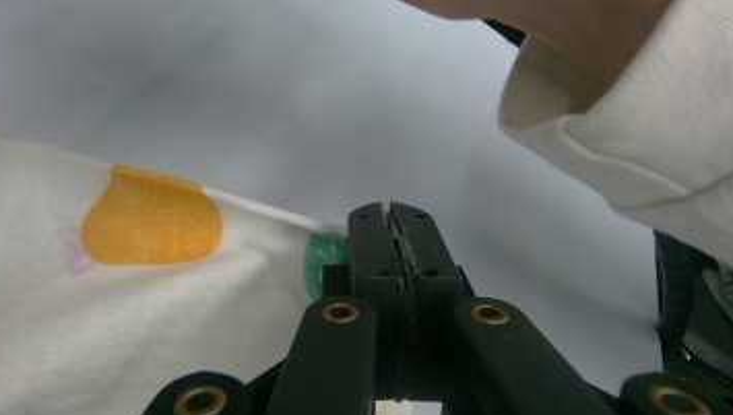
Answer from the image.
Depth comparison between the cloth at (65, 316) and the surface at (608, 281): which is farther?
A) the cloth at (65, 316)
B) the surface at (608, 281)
B) the surface at (608, 281)
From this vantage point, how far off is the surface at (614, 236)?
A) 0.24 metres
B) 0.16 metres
A) 0.24 metres
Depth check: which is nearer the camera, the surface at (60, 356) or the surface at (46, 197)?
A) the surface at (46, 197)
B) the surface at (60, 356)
B) the surface at (60, 356)
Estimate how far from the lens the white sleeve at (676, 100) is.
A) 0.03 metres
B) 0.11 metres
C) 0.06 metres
B) 0.11 metres
